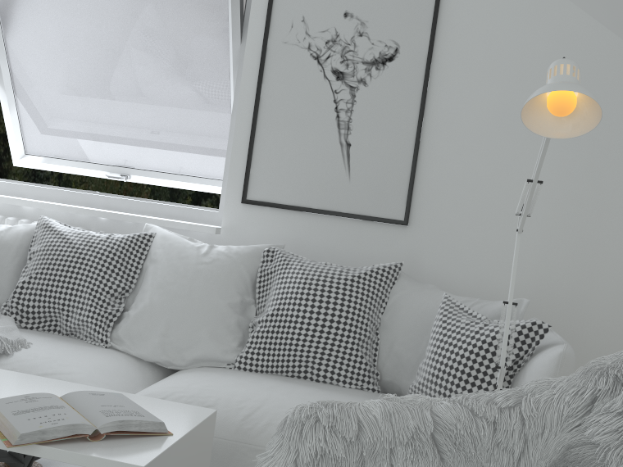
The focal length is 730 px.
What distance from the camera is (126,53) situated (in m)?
3.48

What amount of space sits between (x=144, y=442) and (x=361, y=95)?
76.3 inches

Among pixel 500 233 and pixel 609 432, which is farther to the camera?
pixel 500 233

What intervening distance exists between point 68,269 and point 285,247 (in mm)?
893

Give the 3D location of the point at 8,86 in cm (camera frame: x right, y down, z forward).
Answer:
(-153, -75, 370)

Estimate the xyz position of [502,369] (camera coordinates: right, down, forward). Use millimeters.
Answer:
(438, 312, 1665)

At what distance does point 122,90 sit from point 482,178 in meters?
1.80

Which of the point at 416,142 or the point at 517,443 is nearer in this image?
the point at 517,443

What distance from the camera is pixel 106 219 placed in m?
3.26

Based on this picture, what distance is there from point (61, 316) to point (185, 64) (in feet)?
4.50

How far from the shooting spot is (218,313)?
8.48ft

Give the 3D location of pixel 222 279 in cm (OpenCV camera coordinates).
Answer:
(-32, 17, 265)

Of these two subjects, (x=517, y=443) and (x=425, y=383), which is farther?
(x=425, y=383)

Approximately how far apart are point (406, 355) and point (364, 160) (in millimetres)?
921

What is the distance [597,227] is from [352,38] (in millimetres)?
1262

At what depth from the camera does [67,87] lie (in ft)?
11.9

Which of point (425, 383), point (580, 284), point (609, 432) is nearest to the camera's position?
point (609, 432)

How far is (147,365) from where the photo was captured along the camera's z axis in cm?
258

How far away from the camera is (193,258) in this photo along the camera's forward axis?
272 centimetres

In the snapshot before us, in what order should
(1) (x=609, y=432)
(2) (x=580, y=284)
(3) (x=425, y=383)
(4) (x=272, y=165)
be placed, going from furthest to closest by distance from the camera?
(4) (x=272, y=165) > (2) (x=580, y=284) > (3) (x=425, y=383) > (1) (x=609, y=432)

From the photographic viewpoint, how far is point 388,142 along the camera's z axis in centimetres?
303

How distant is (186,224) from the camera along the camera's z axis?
312 cm

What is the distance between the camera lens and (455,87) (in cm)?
299
